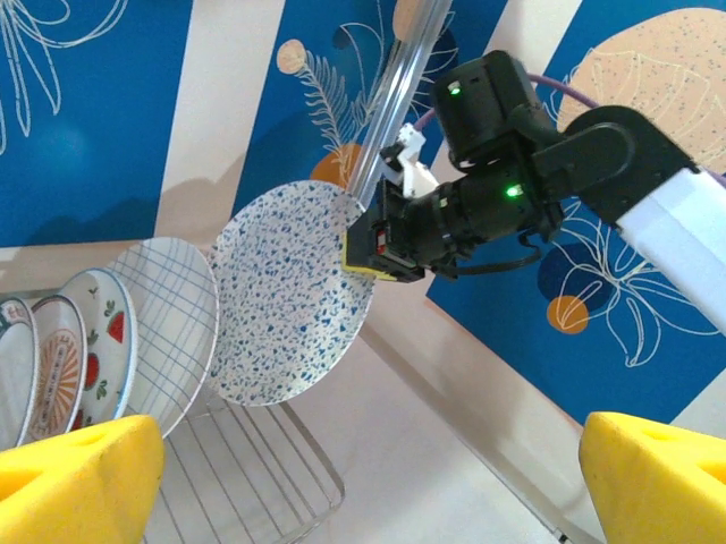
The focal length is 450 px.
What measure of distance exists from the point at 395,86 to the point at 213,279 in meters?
0.532

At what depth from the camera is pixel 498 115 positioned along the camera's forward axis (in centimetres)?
31.0

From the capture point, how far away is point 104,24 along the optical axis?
486mm

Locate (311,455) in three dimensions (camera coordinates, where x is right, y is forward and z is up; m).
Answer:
(-0.071, 0.605, -0.250)

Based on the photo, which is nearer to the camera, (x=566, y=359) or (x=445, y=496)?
(x=445, y=496)

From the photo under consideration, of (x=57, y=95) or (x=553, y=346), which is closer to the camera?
(x=57, y=95)

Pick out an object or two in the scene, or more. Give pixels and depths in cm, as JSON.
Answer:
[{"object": "speckled plate", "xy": [289, 295], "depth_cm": 46.9}, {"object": "metal post", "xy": [397, 91], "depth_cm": 81.6}]

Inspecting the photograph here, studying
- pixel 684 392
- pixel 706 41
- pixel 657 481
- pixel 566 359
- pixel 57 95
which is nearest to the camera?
pixel 657 481

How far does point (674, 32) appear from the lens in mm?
558

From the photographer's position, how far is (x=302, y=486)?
56.0 centimetres

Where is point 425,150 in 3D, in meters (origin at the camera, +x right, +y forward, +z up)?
(0.114, 0.819, 0.223)

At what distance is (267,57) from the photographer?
632 mm

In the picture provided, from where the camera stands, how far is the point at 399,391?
0.788m

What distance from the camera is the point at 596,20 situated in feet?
2.013

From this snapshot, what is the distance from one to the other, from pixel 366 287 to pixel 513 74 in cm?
21.2

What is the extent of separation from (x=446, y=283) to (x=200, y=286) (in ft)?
1.548

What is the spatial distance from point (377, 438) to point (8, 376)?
0.468m

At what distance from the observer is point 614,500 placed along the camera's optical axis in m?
0.082
